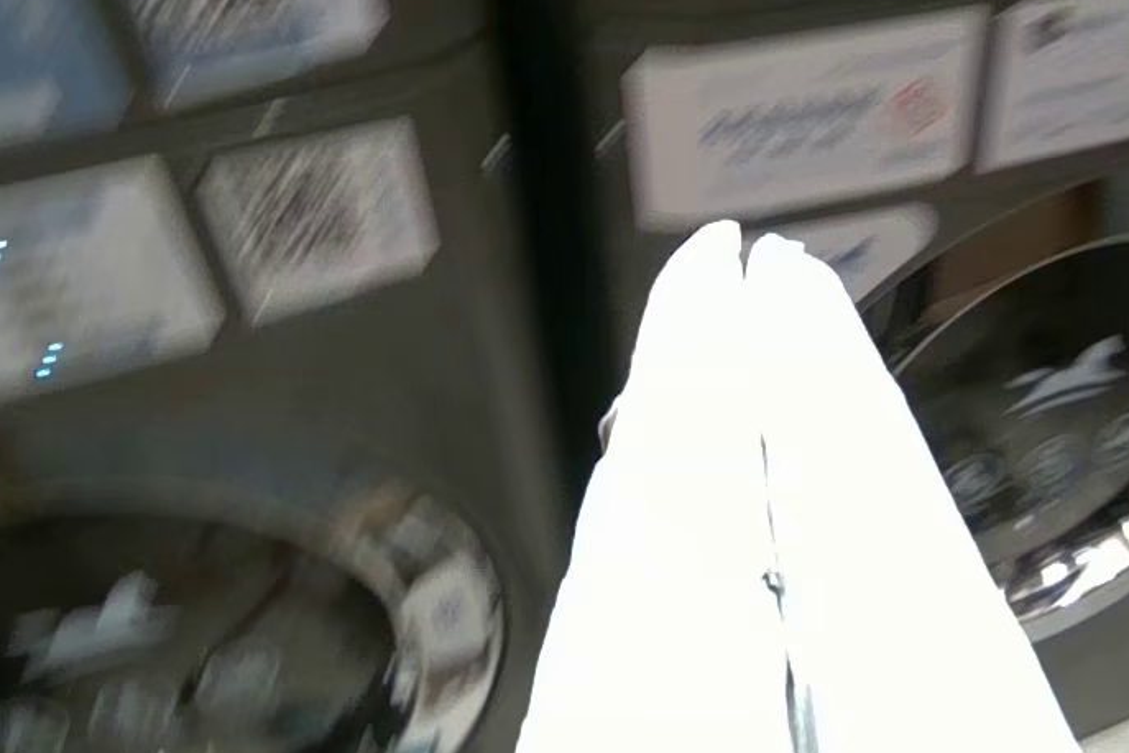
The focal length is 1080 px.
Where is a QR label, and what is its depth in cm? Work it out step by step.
Location: (319, 203)
Edge pixels: (215, 245), (427, 192)
Size in pixels = sqrt((427 - 215)**2 + (245 - 192)**2) = 219 px
Physical size ~ 11.3 cm
Depth = focal length * physical size / size in pixels = 1080 * 11.3 / 219 = 55.7 cm
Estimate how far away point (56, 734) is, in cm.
77.7
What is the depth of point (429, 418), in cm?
69.0
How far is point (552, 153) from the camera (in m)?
0.66
